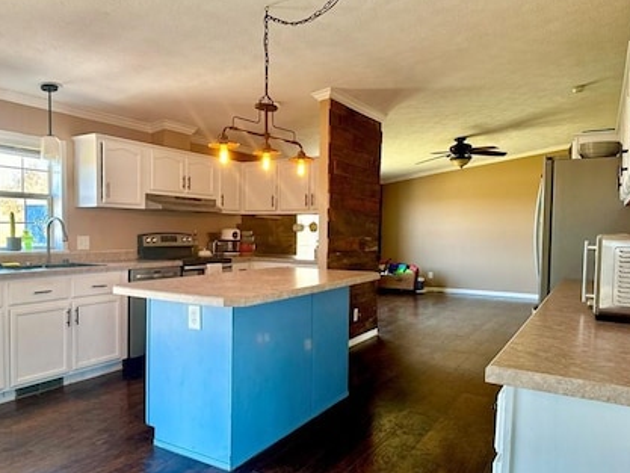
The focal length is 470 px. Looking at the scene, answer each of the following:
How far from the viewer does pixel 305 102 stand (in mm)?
4463

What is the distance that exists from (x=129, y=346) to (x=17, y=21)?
8.47 feet

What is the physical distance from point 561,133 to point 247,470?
22.4ft

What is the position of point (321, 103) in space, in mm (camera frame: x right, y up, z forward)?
(36, 1213, 4344)

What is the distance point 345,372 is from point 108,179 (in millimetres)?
2669

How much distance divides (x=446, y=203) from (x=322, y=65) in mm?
6578

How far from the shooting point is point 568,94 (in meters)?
4.83

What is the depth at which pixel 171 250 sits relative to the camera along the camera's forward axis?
482cm

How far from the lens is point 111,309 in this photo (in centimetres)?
375

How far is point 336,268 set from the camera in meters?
4.50

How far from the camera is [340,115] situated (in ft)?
14.7

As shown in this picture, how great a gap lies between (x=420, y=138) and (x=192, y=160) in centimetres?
316

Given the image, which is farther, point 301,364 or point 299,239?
point 299,239

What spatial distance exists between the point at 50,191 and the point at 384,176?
6874 millimetres

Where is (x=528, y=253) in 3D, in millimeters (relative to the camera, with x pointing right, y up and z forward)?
(3719, -306, 8762)

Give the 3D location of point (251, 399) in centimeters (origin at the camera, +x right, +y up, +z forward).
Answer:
(-34, -87, 244)

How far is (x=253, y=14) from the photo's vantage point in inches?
103

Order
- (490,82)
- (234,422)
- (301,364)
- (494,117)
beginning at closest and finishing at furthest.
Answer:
(234,422), (301,364), (490,82), (494,117)

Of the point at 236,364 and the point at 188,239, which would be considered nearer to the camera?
the point at 236,364

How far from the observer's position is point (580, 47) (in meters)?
3.50

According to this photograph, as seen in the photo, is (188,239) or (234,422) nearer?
(234,422)

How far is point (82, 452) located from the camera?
94.7 inches

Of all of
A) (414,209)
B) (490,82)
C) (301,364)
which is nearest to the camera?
(301,364)
